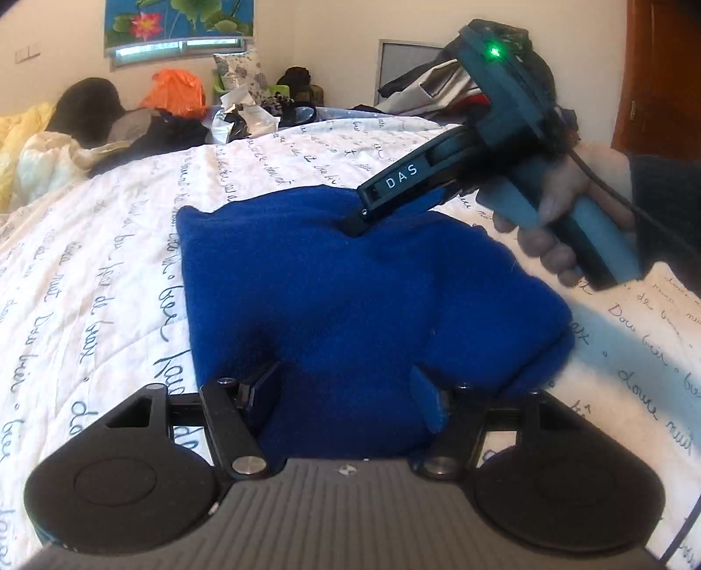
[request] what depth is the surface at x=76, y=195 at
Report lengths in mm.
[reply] 403 mm
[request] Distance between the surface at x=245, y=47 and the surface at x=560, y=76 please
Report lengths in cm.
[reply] 228.3 cm
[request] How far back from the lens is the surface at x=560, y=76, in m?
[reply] 1.350 m
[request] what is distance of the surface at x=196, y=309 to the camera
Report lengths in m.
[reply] 0.170 m
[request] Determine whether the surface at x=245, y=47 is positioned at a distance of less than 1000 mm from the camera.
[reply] no
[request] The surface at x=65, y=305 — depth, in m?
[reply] 0.197 m
